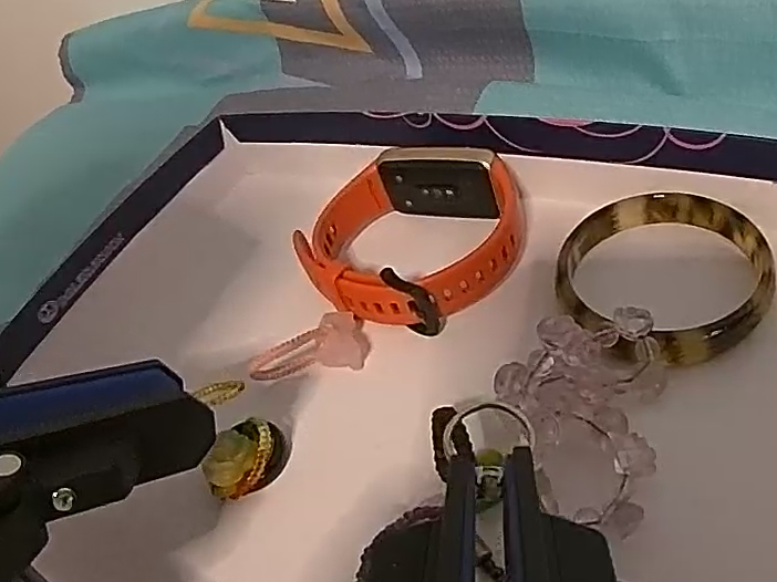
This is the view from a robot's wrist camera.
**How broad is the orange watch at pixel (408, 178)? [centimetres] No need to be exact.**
Around 7 centimetres

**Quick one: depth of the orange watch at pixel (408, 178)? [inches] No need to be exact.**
Around 9 inches

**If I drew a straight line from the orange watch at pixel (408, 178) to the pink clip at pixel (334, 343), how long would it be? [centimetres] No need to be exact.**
Around 6 centimetres

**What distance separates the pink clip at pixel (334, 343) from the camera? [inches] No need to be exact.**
Around 7 inches

